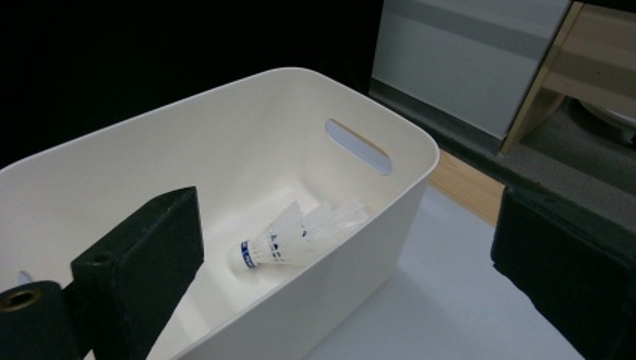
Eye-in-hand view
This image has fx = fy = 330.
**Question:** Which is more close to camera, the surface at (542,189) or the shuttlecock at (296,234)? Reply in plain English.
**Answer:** Comparing how far the surface at (542,189) and the shuttlecock at (296,234) are from the camera, the nearer is the shuttlecock at (296,234).

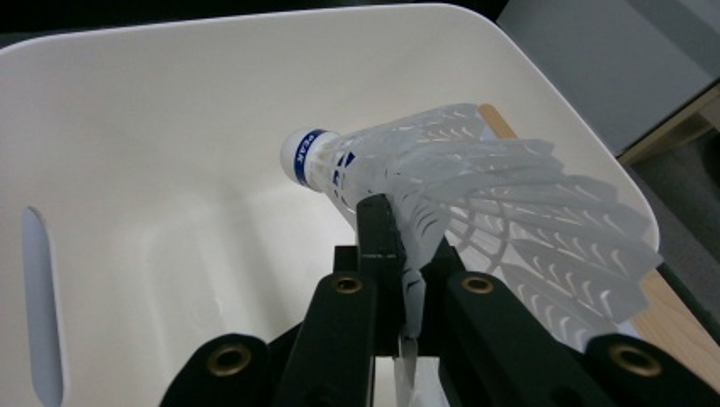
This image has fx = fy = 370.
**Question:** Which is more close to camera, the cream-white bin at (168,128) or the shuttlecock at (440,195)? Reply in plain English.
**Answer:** Comparing how far the cream-white bin at (168,128) and the shuttlecock at (440,195) are from the camera, the nearer is the shuttlecock.

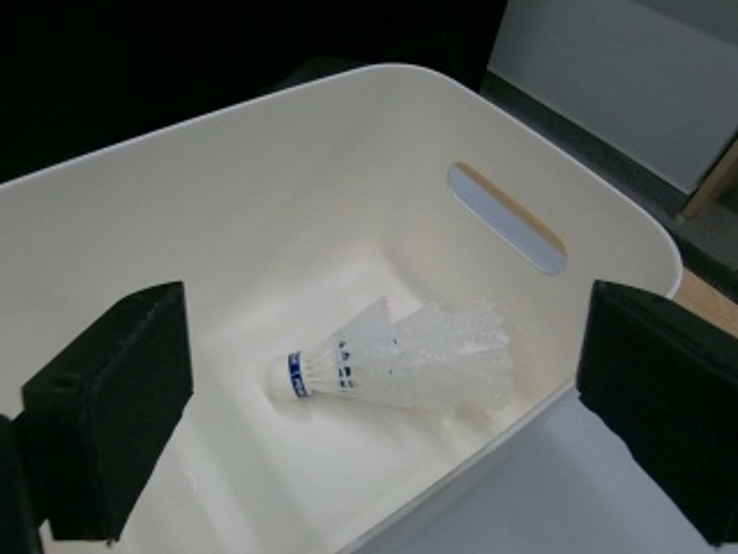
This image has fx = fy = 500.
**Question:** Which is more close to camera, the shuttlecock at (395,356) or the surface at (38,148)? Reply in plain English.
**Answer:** Comparing how far the shuttlecock at (395,356) and the surface at (38,148) are from the camera, the nearer is the shuttlecock at (395,356).

